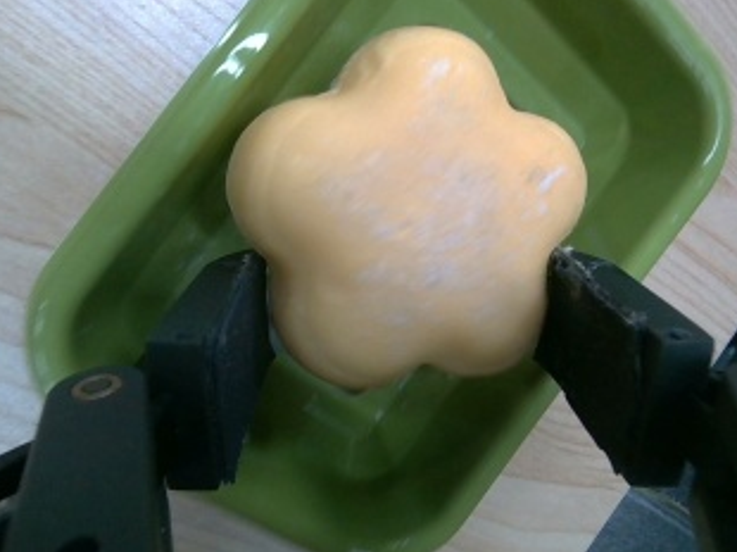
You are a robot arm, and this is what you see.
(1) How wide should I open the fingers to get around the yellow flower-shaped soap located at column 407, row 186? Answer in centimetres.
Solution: The breadth of the yellow flower-shaped soap located at column 407, row 186 is about 5.1 cm.
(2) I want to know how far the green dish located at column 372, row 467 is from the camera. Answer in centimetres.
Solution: From where the picture was taken, the green dish located at column 372, row 467 is about 12.9 cm away.
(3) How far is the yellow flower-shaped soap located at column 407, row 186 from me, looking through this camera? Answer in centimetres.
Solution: The depth of the yellow flower-shaped soap located at column 407, row 186 is 7.2 cm.
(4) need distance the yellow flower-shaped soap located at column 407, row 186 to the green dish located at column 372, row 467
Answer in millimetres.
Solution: The vector from the yellow flower-shaped soap located at column 407, row 186 to the green dish located at column 372, row 467 has a length of 84 mm.
